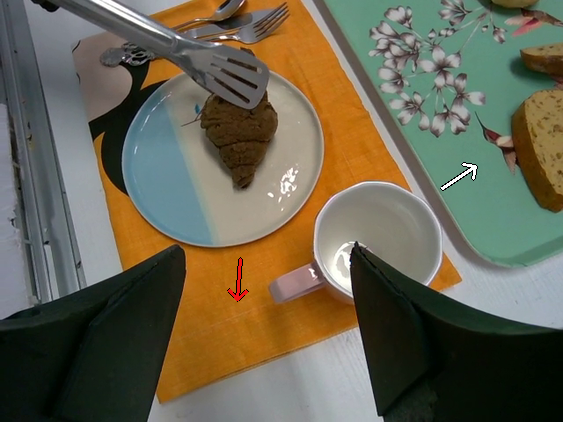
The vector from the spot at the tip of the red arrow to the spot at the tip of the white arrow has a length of 27 centimeters.
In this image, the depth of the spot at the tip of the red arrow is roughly 32 centimeters.
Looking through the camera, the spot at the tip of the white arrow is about 35 centimeters away.
